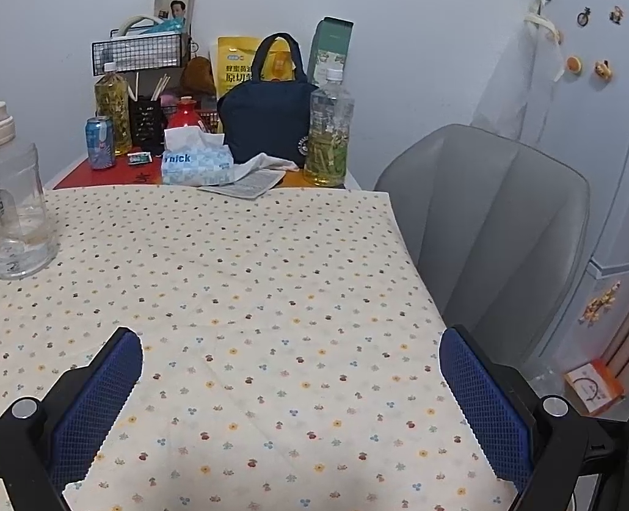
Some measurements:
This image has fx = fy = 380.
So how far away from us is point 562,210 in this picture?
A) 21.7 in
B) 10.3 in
A)
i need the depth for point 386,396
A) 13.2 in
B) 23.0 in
A)
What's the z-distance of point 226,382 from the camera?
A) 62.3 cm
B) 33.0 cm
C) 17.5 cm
B)
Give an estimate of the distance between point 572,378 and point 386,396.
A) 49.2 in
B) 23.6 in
A)
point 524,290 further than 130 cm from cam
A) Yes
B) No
B)
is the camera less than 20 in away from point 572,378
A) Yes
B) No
B)
